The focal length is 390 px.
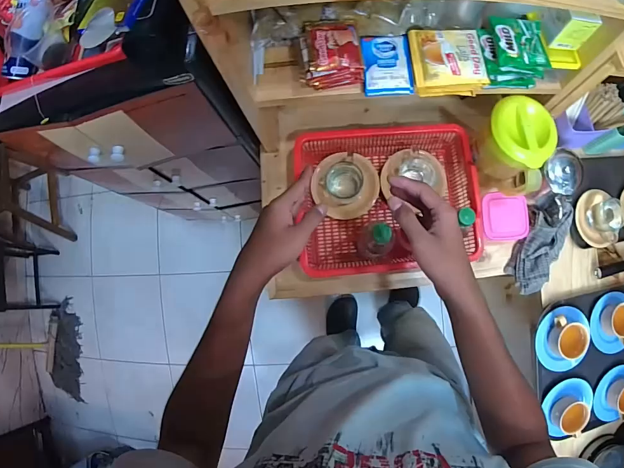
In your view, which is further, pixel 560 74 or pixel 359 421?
pixel 560 74

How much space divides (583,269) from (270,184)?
72.9cm

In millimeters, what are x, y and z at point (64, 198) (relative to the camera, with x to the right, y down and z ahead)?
(-1191, -134, 1584)

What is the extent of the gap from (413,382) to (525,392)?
144mm

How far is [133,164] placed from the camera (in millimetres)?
695

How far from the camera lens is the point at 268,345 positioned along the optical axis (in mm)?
1530

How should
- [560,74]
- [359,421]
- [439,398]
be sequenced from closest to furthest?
1. [359,421]
2. [439,398]
3. [560,74]

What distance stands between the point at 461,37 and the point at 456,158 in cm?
30.3

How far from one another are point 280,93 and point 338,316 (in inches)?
42.42

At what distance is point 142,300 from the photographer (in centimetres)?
158.8

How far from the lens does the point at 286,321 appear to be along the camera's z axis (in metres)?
1.507

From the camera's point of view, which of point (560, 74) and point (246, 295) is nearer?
point (246, 295)

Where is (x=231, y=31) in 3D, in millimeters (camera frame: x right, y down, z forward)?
(-109, -248, 436)

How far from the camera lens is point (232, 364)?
1.488 ft

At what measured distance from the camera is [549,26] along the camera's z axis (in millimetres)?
450

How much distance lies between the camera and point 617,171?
73.8 cm

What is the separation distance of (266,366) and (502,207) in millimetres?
1196

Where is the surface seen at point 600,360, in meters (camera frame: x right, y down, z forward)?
(0.641, 0.313, 0.680)

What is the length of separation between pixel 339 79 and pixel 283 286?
435 millimetres

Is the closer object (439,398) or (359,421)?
(359,421)

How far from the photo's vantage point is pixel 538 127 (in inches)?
21.71

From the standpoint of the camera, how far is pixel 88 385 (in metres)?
1.569

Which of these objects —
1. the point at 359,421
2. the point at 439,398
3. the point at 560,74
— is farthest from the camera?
the point at 560,74
